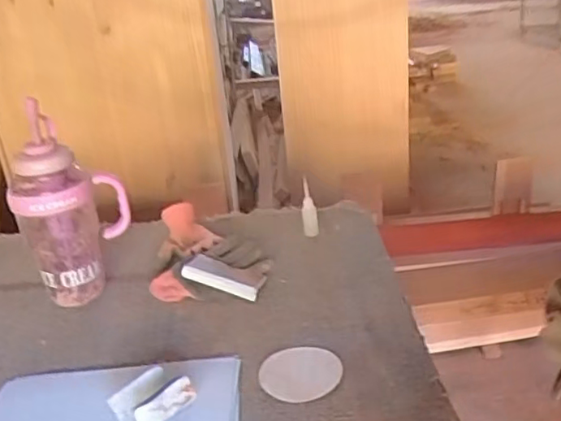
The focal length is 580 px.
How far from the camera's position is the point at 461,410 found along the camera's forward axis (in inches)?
67.99

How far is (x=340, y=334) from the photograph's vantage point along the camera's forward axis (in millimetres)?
742

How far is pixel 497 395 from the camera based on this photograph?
174.5cm

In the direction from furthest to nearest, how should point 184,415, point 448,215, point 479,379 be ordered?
point 448,215, point 479,379, point 184,415

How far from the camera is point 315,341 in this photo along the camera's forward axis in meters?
0.732

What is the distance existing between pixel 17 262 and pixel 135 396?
465mm

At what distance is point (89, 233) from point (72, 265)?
0.163 ft

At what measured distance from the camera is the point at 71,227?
801 mm

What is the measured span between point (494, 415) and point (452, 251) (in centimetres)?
60.1

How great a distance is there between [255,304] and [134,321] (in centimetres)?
16.6

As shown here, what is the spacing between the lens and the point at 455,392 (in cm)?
179.4

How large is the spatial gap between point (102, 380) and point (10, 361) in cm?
13.8

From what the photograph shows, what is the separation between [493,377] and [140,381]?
58.10 inches

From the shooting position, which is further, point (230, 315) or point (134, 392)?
point (230, 315)

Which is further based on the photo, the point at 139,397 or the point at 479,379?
the point at 479,379

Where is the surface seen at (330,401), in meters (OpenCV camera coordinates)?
(0.054, 0.207, 0.633)

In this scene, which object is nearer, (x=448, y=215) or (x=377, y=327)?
(x=377, y=327)

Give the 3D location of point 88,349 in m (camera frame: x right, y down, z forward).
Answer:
(-0.246, 0.178, 0.761)

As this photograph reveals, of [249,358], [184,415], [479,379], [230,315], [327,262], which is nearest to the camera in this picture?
[184,415]

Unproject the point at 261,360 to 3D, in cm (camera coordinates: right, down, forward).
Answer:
(-2.2, 18.0, 70.3)

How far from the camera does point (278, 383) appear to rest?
25.64 inches

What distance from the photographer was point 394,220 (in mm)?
2188

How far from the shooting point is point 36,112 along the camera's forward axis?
0.755 metres
